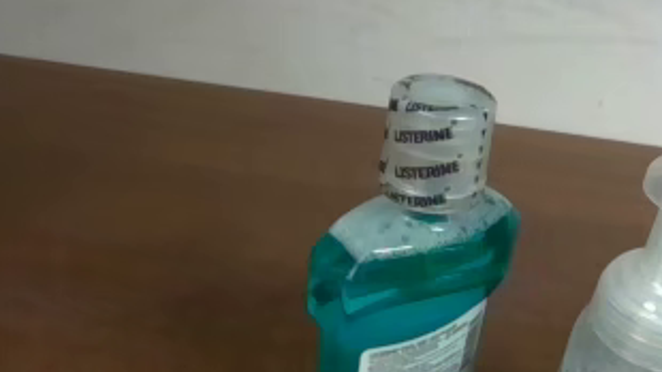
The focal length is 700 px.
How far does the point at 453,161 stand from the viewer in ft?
0.644

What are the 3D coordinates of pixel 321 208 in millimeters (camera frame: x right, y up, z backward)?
(-5, -15, -471)

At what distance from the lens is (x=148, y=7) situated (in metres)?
0.625

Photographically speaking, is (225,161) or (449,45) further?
(449,45)

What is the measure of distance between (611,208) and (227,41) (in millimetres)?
354

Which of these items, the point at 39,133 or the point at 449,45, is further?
the point at 449,45

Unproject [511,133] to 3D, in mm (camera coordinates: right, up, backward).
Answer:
(159, 46, -596)

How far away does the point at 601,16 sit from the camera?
55.1 cm

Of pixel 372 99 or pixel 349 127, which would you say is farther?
pixel 372 99

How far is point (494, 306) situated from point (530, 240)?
8.1 cm

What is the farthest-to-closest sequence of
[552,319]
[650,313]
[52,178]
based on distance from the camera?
1. [52,178]
2. [552,319]
3. [650,313]

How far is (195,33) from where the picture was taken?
2.060 ft

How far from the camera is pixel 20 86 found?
2.016 feet

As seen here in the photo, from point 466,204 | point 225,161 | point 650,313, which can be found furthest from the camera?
point 225,161

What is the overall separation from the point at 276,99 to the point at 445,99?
44.2 cm

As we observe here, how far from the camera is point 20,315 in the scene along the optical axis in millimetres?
369

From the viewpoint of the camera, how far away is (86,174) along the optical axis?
1.621 feet

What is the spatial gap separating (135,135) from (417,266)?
38.6 centimetres

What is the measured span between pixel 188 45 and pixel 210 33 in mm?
24

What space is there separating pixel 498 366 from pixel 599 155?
11.62 inches

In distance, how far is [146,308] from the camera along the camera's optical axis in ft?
1.230

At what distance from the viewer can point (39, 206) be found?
1.498 feet

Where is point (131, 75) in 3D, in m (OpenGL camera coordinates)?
(-0.173, 0.097, -0.650)
